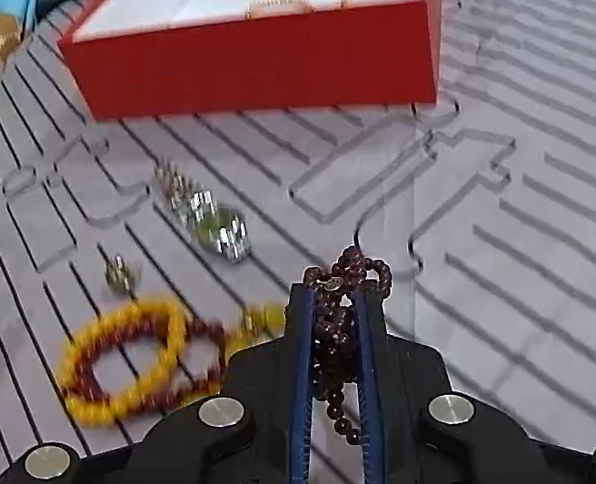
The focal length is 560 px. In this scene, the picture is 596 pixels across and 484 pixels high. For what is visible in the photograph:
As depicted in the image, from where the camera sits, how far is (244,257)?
0.847ft

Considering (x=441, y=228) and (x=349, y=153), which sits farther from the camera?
(x=349, y=153)

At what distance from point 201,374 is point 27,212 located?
0.559ft

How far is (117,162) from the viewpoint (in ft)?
1.07

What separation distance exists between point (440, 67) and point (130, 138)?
0.20 m

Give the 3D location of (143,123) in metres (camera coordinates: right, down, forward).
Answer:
(-0.100, -0.074, 0.345)

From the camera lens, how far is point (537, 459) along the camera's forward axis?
0.07m

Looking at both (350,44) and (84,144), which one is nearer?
(350,44)

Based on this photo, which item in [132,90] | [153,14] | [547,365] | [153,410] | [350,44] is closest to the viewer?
[547,365]

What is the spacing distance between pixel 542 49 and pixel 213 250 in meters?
0.22

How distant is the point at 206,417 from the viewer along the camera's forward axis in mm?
81

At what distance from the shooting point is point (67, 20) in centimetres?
50.0

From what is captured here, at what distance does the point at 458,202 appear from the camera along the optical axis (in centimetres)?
24.7

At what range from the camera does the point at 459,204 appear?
0.25 metres

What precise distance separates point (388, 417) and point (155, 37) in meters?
0.27

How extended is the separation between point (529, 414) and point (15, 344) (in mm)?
234

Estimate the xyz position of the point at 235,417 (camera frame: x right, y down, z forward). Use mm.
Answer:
(-9, 26, 80)

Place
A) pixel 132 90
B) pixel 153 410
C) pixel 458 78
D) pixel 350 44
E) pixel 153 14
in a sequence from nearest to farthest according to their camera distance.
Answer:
pixel 153 410 < pixel 350 44 < pixel 458 78 < pixel 132 90 < pixel 153 14

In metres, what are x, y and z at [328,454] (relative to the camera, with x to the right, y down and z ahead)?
(0.010, 0.076, 0.192)

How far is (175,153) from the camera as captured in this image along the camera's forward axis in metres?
0.32

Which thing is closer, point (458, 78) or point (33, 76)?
point (458, 78)

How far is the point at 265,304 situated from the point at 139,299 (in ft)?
0.21

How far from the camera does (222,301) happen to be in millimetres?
246
